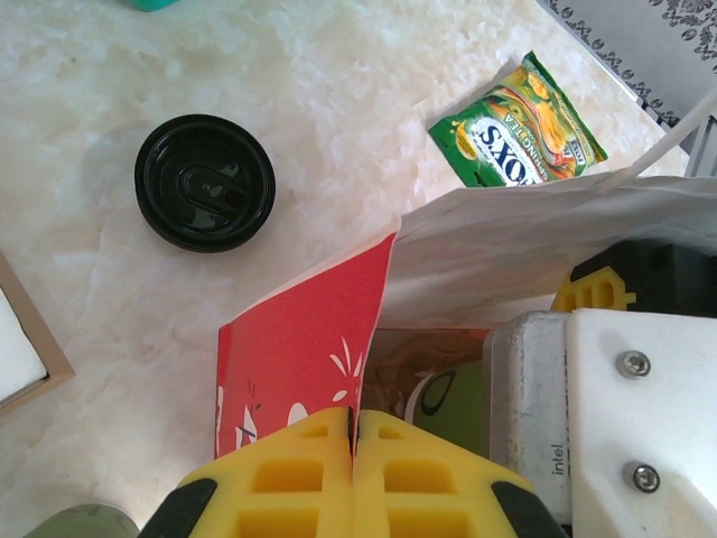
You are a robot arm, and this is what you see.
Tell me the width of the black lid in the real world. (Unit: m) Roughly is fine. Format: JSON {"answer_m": 0.09}
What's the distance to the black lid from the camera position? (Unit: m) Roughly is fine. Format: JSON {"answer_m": 0.30}
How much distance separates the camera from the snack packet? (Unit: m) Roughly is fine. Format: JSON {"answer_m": 0.41}
